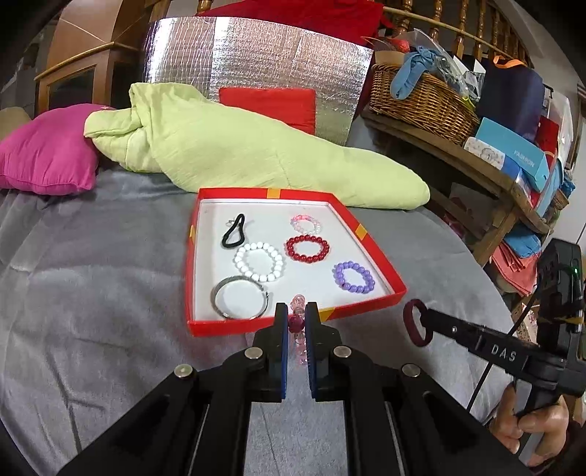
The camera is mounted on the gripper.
From the camera, the spot at pixel [285, 179] is more distant than the red box @ [379, 255] by 11.3 cm.
The spot at pixel [273, 178] and the spot at pixel [240, 295] sit about 26.7 cm from each other.
The camera is separated from the spot at pixel [105, 257] by 23.6 cm.
In camera coordinates, the spot at pixel [382, 354] has a depth of 22.2 cm.
Relative to the camera, the spot at pixel [394, 110] sits at a depth of 64.1 cm.
The distance between the lens and the spot at pixel [240, 295] is 24.8 cm.
Taking depth into account, the red box @ [379, 255] and the spot at pixel [382, 354] are 15.2 cm apart.
From the viewpoint of this photo, the spot at pixel [273, 178] is 42.9 cm away.
